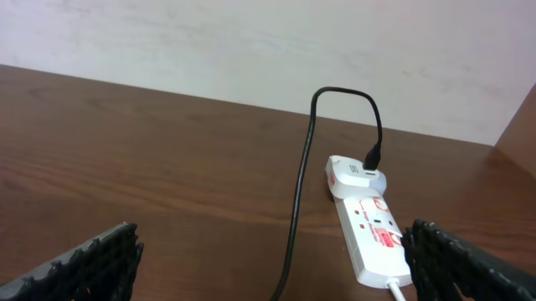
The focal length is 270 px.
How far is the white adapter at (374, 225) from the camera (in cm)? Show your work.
Real size ≈ 5.9 cm
Endpoints: (344, 234), (393, 220)
Apparent size = √((393 - 344)² + (234 - 220)²) = 51 px
Distance = focal length × real size / apparent size = 270 × 5.9 / 51 = 31.2 cm
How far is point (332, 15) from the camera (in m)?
0.516
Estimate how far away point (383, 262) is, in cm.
26.3
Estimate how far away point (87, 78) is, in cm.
60.4
